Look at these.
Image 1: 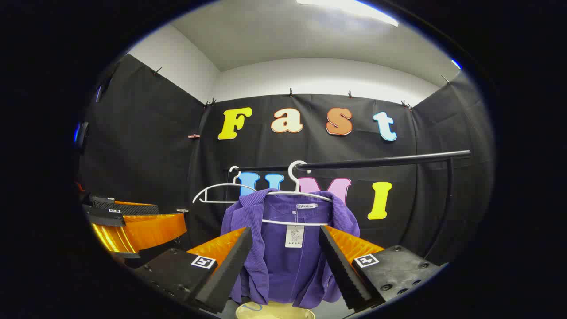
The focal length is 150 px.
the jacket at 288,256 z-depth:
33 centimeters.
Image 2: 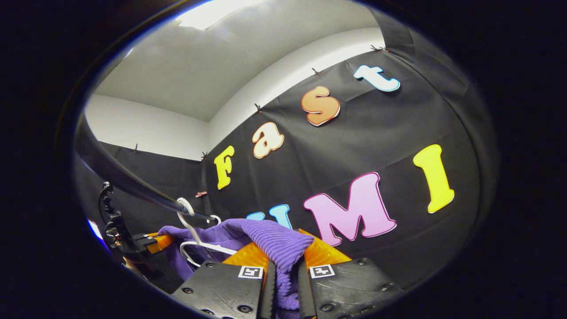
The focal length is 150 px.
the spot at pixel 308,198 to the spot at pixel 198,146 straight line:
182 centimeters.
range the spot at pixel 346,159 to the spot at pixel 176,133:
209 centimeters.
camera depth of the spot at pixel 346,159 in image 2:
54 centimeters.
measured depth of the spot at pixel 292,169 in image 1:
37 centimeters.
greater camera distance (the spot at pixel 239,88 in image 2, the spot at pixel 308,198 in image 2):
The spot at pixel 239,88 in image 2.
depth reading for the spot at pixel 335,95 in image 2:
64 centimeters.
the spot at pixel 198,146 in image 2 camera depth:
175 centimeters.
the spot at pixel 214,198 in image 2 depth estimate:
98 centimeters.
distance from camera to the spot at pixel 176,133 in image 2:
154 centimeters.
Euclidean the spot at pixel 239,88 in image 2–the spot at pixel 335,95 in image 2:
178 centimeters.
